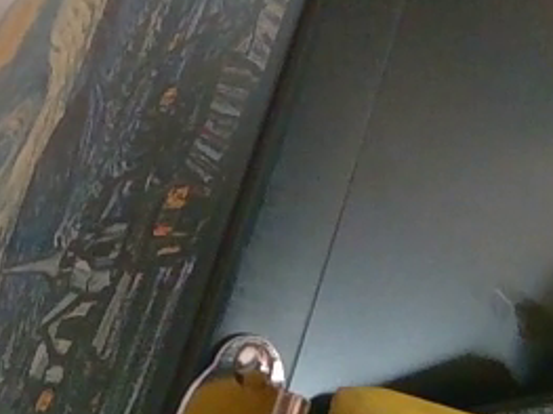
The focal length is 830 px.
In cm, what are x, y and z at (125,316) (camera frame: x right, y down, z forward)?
(-2.1, 1.5, 11.5)

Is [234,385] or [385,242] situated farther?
[385,242]

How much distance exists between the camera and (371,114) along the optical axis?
0.123 m

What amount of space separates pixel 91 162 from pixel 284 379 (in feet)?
0.199

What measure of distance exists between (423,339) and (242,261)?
0.111 ft

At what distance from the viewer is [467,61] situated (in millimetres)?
138

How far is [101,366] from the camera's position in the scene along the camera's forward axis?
11.2 centimetres

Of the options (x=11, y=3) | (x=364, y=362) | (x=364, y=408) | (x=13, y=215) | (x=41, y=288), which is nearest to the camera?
(x=364, y=408)

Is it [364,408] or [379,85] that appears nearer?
[364,408]

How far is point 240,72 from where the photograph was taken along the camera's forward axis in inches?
4.84

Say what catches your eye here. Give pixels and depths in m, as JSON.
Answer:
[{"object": "starry painted lid", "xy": [110, 160], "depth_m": 0.144}]

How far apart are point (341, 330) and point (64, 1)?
14.3 cm

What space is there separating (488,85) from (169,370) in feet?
0.241

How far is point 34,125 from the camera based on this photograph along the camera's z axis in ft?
0.611

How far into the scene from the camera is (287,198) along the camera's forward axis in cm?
11.2

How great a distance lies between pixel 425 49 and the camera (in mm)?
132

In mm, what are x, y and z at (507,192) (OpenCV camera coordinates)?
(37, -3, 142)

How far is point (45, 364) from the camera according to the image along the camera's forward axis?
0.407ft
